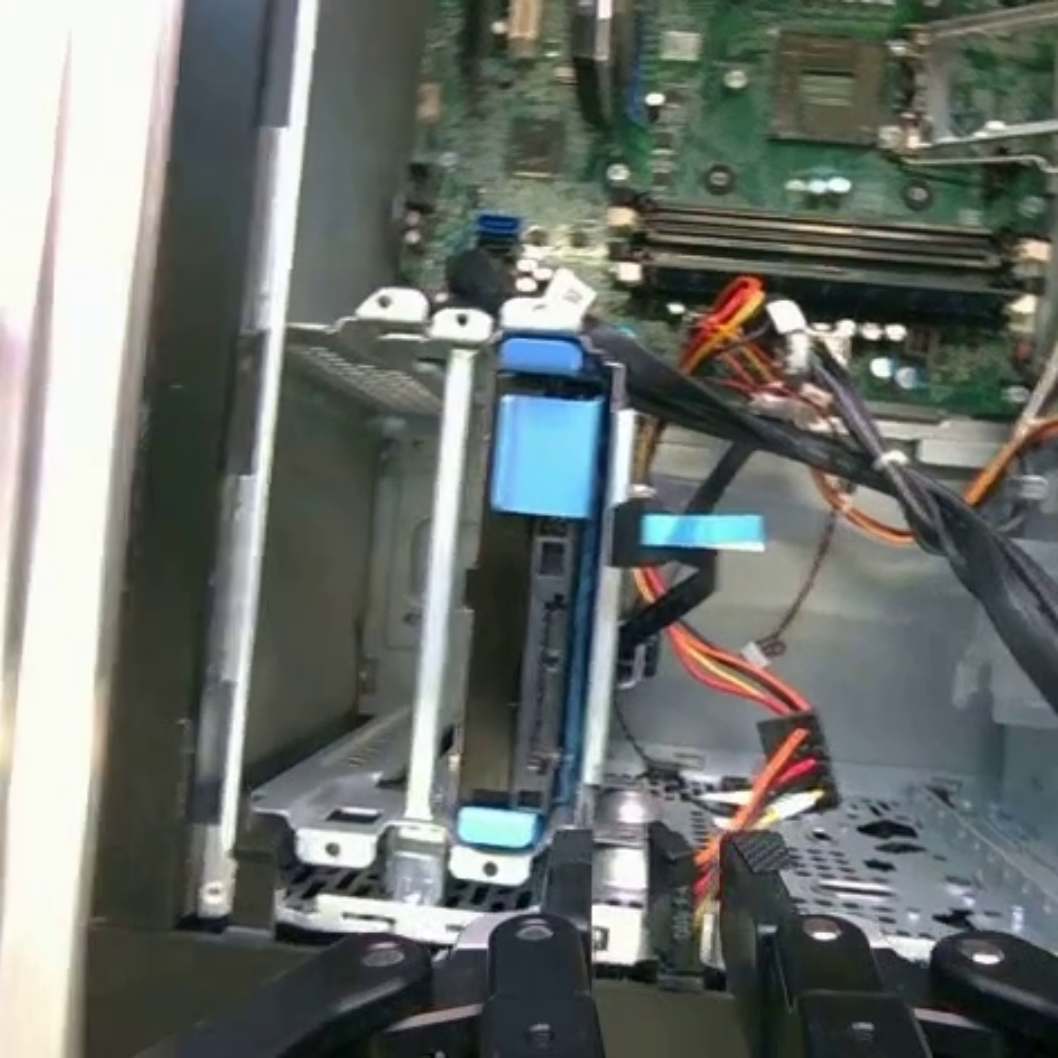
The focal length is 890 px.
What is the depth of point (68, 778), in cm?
36.7
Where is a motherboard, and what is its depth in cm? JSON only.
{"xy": [666, 140], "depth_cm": 34.2}
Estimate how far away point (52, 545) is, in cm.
37.0
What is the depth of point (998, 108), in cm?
33.7
